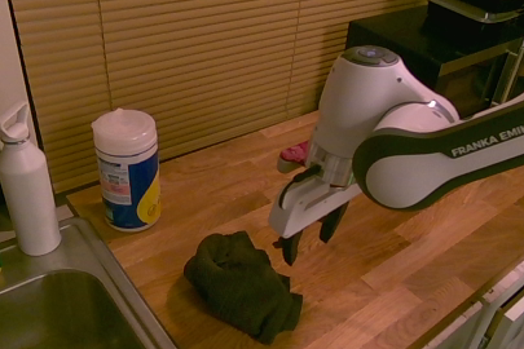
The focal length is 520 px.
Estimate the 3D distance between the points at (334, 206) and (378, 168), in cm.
21.9
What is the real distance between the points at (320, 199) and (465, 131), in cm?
25.6
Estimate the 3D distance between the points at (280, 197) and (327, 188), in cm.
7.1
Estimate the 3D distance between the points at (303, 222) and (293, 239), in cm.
4.7
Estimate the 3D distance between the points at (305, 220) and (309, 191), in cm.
5.7
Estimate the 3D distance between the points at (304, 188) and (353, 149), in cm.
8.2
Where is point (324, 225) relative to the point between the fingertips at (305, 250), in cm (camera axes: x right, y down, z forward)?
3.0, -3.7, 1.3
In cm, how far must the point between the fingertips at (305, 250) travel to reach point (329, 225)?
5.4
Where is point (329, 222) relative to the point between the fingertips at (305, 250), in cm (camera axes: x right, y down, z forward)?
3.7, -4.3, 0.2
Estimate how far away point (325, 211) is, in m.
0.747
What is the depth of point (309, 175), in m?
0.680
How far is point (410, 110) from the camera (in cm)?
60.4
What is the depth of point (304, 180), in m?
0.683
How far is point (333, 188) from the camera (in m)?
0.711
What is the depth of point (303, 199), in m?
0.675
